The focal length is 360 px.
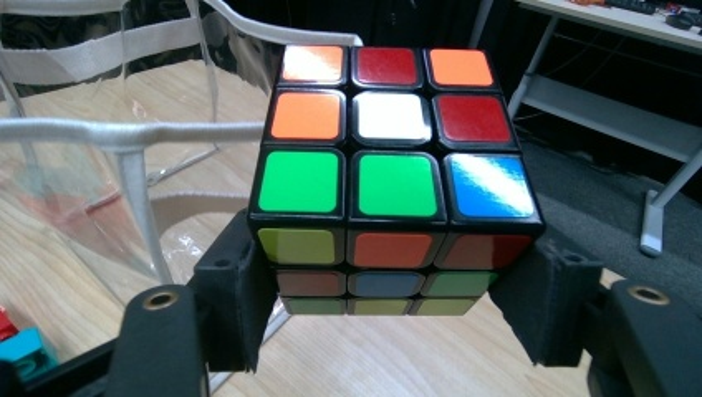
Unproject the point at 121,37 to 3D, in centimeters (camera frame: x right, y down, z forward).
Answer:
(-19.3, -13.6, 30.1)

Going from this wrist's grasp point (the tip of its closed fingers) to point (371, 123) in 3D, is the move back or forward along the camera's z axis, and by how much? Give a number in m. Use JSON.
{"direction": "back", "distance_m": 0.033}

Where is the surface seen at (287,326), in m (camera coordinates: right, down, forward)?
(-0.054, 0.110, 0.308)

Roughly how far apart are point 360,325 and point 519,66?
1.927 metres

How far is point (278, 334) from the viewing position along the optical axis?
30.2cm

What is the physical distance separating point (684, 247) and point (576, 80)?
851mm

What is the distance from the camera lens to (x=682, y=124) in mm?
1497

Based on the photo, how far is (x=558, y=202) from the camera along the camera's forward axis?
5.263 ft

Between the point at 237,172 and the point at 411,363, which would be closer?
the point at 411,363

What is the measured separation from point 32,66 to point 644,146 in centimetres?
200.5

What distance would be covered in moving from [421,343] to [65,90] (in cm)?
35.4

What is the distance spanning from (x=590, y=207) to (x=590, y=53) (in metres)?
0.696

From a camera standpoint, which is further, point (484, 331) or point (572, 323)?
point (484, 331)

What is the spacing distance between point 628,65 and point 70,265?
78.56 inches

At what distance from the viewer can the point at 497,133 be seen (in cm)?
7.9

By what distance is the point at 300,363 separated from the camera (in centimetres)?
28.6

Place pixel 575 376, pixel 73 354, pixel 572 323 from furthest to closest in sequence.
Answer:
pixel 575 376 > pixel 73 354 > pixel 572 323

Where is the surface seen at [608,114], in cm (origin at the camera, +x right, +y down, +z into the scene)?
(116.5, -37.8, 161.7)

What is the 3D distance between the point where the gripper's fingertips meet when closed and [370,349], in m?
0.225

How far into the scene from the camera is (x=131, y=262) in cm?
33.5

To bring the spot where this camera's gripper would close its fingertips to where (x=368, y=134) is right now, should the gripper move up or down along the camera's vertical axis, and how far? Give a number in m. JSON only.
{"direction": "up", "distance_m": 0.020}

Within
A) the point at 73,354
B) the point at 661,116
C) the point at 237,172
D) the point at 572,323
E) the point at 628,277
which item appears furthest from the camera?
the point at 661,116

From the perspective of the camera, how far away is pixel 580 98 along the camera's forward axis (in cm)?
165.5

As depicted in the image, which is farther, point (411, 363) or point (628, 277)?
point (628, 277)

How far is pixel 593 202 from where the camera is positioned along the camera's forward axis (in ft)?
5.377

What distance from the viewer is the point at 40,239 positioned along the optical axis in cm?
34.1

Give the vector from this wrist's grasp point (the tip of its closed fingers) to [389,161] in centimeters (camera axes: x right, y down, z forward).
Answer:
(-0.1, -1.4, -3.8)
